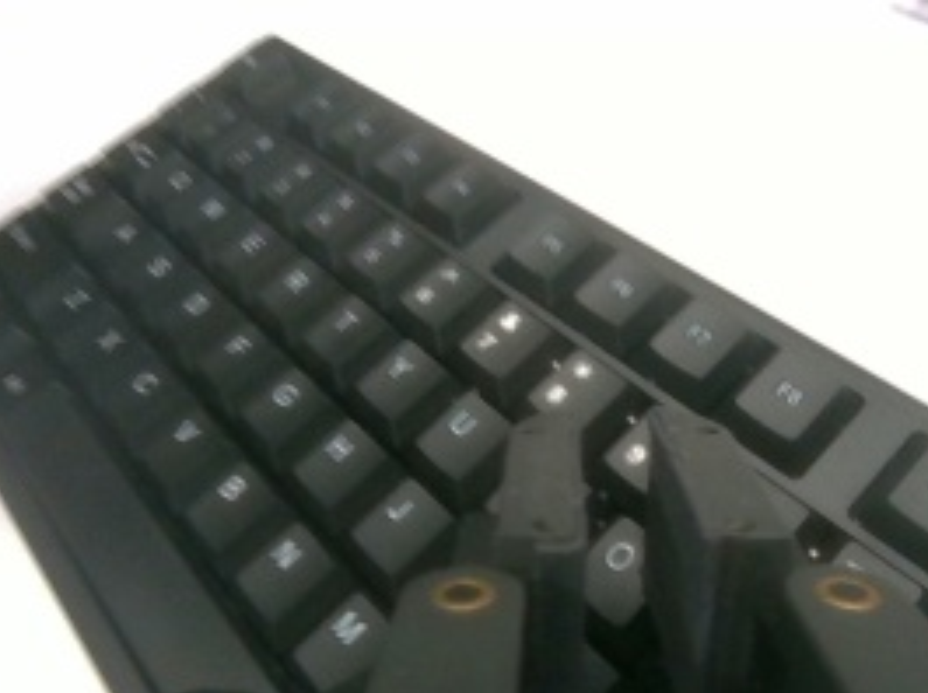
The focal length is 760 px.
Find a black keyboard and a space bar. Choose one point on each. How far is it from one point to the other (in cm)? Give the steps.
Black keyboard: pixel (243, 344), depth ~ 15.7 cm
Space bar: pixel (166, 638), depth ~ 12.9 cm
Gap in the image plane ~ 5.3 cm
Depth gap = 15.7 - 12.9 = 2.8 cm
Straight-line distance = sqrt(gap in the image plane**2 + depth gap**2) = sqrt(5.3**2 + 2.8**2) = 6.0 cm
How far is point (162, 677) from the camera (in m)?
0.125
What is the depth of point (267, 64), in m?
0.212
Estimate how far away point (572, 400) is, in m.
0.134
